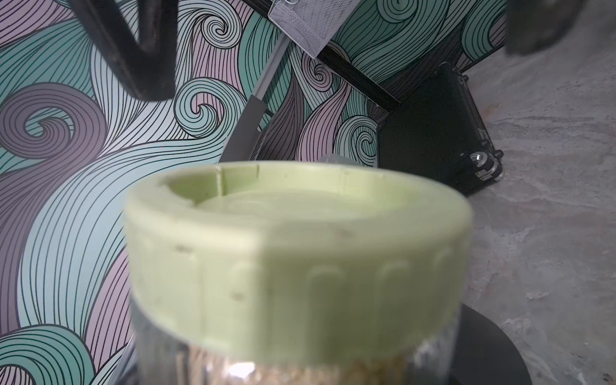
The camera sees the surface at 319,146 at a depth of 73cm.
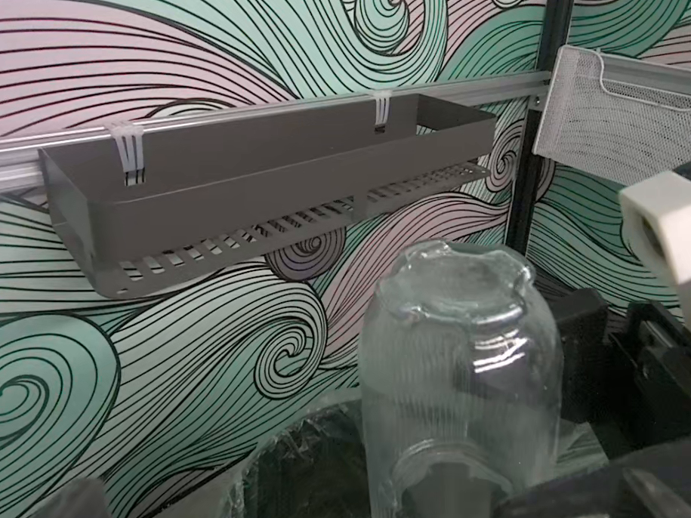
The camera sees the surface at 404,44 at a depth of 59cm.
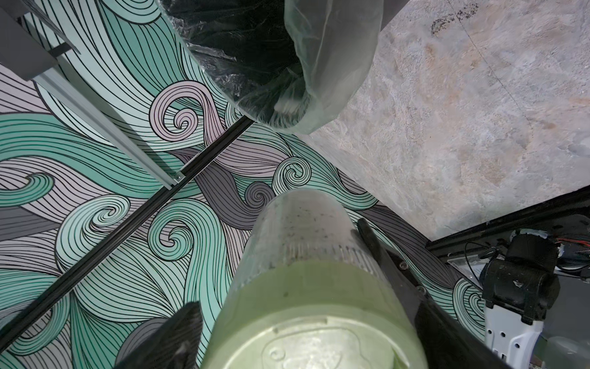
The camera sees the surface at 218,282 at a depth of 67cm.
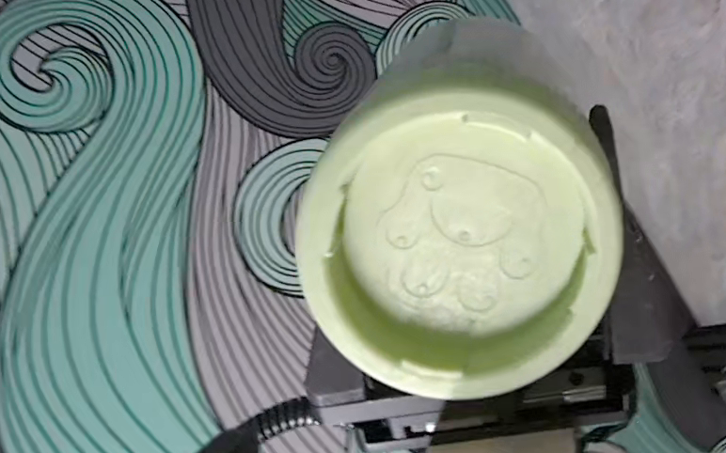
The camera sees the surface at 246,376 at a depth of 77cm.
